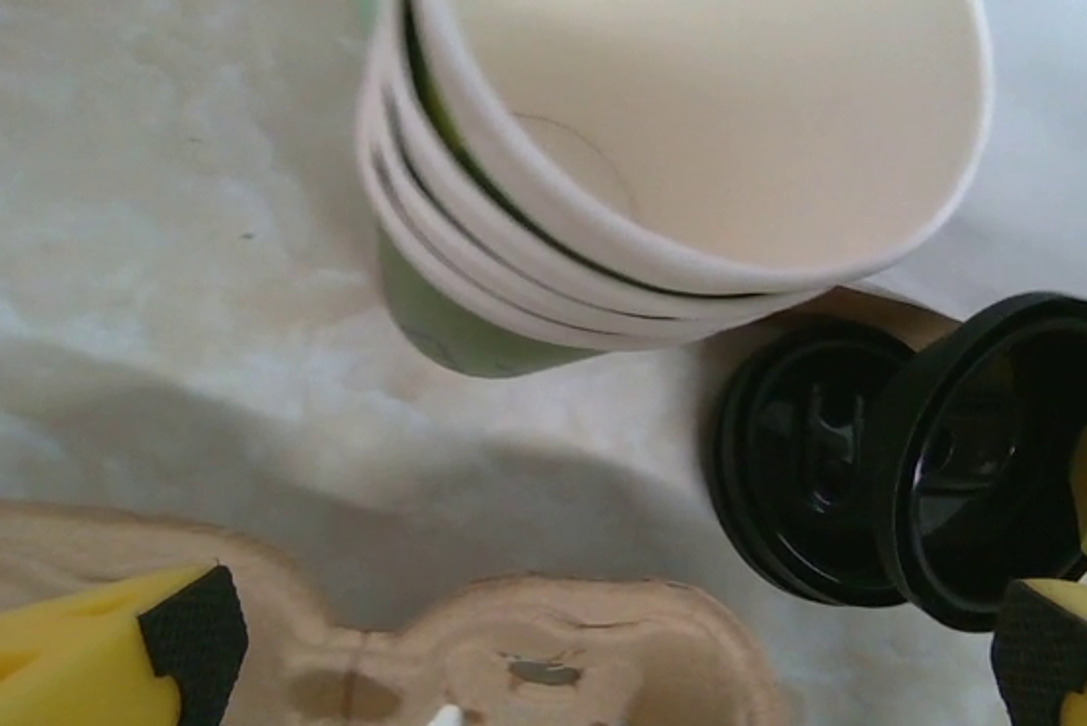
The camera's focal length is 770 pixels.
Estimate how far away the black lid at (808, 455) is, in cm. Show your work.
Real size ≈ 8.3 cm
Opposite edges: (803, 595), (814, 327)
Size in the image = √((814 - 803)² + (595 - 327)²) = 268 px
Distance = focal length × real size / size in the image = 770 × 8.3 / 268 = 23.8 cm
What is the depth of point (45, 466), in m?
0.191
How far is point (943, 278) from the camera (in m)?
0.258
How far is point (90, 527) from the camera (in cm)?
15.1
